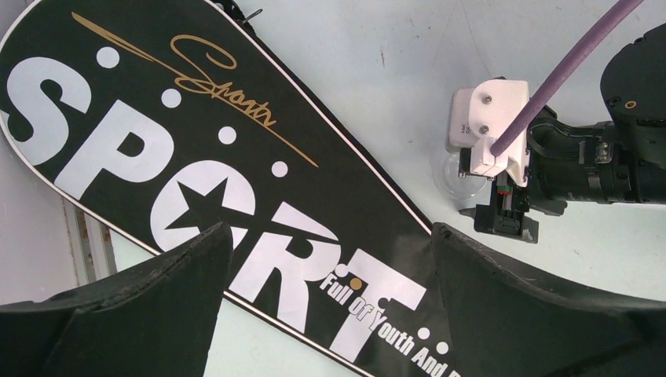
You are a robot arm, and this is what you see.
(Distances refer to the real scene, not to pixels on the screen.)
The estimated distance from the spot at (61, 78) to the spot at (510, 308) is 0.417m.
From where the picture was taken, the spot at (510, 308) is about 0.082m away.
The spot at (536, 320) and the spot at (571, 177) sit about 0.216m from each other.
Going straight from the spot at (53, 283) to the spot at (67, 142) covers 0.142m.
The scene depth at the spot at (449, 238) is 0.125m.
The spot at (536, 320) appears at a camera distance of 0.072m.
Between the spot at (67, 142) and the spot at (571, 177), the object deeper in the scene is the spot at (67, 142).
